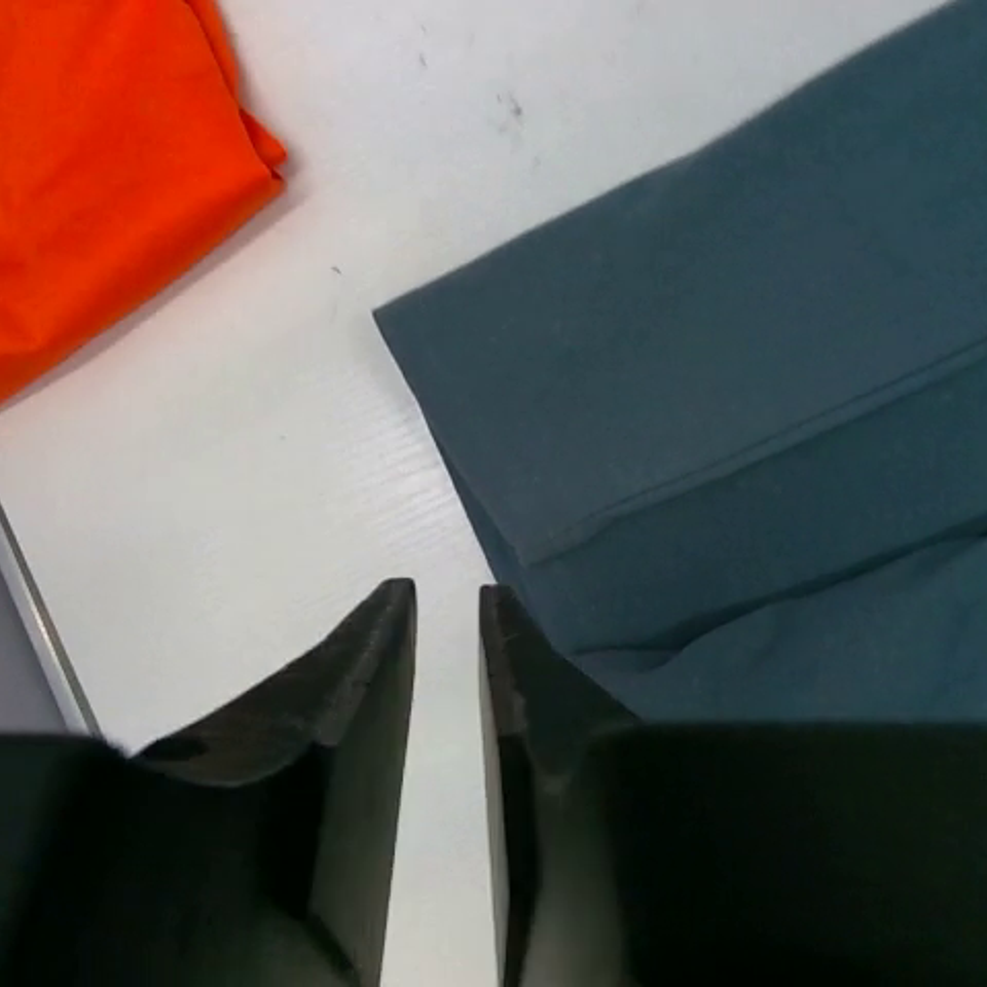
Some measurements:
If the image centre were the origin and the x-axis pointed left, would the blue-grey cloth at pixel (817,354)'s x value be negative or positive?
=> negative
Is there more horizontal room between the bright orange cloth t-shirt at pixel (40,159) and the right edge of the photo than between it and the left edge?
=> yes
